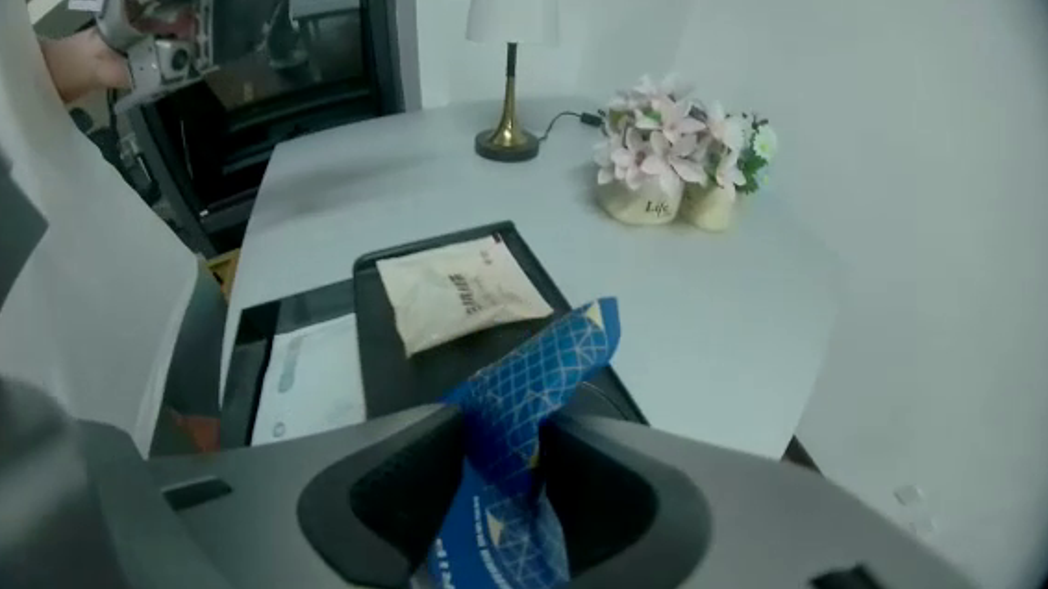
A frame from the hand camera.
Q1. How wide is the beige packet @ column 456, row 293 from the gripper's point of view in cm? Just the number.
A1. 9.4

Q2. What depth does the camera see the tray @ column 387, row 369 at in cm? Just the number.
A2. 15.1

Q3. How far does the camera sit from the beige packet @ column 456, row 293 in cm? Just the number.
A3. 18.0

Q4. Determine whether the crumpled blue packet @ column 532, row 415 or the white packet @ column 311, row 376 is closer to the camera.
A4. crumpled blue packet

